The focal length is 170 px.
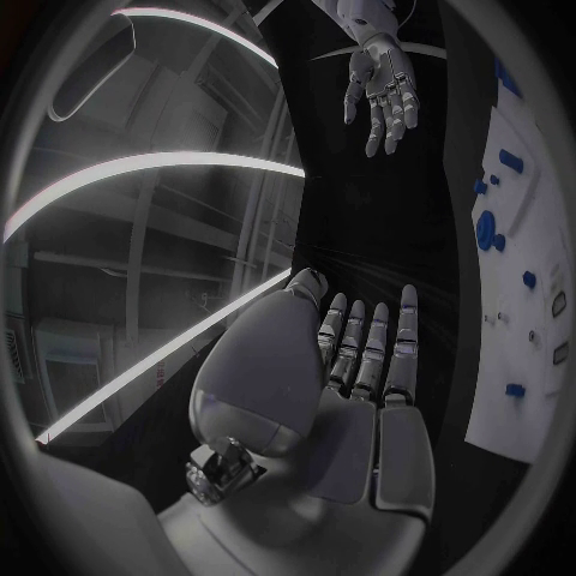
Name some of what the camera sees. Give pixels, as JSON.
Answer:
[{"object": "board", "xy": [528, 361]}]

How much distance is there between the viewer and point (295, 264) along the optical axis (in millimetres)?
1565
